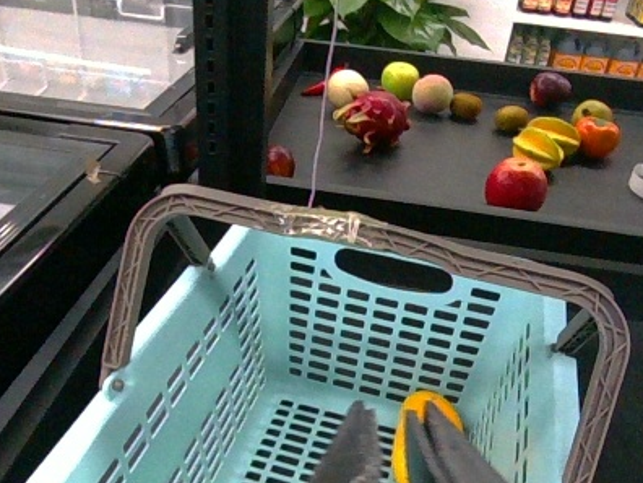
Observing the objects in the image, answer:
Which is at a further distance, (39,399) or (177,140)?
(177,140)

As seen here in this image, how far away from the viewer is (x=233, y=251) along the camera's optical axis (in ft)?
1.77

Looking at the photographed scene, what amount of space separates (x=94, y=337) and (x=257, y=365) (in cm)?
16.1

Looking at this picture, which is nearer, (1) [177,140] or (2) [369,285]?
(2) [369,285]

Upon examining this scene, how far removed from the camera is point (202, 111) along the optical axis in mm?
816

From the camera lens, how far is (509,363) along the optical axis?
0.56 m

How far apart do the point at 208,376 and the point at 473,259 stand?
0.864 ft

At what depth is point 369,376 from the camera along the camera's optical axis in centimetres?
64.3

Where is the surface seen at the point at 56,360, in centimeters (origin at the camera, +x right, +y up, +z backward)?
(-24.6, -11.0, -59.4)

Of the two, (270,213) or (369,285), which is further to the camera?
(369,285)

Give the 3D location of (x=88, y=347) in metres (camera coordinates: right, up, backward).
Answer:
(-0.224, -0.102, -0.618)

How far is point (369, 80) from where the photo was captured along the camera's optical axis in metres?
1.56

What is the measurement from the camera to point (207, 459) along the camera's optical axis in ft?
1.74

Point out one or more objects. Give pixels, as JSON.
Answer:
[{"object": "yellow-orange mango", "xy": [401, 461]}]

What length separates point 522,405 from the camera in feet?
1.55

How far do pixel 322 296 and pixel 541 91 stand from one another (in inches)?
41.55

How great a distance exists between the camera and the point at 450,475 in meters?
0.08

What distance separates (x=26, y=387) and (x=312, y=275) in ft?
0.89
